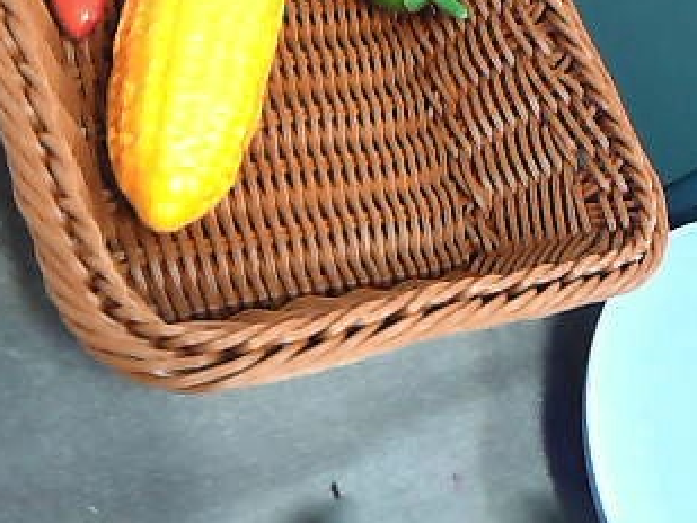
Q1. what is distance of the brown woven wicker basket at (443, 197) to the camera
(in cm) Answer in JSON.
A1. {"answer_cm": 36.7}

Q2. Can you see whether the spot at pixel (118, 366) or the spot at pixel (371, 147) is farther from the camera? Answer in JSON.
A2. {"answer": "spot at pixel (371, 147)"}

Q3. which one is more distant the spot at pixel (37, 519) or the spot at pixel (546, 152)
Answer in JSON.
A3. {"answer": "spot at pixel (546, 152)"}

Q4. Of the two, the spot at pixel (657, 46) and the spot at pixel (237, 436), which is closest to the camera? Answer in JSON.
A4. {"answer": "spot at pixel (237, 436)"}

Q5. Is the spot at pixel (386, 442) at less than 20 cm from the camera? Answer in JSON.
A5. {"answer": false}

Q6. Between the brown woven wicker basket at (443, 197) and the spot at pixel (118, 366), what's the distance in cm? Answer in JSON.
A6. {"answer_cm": 15.6}

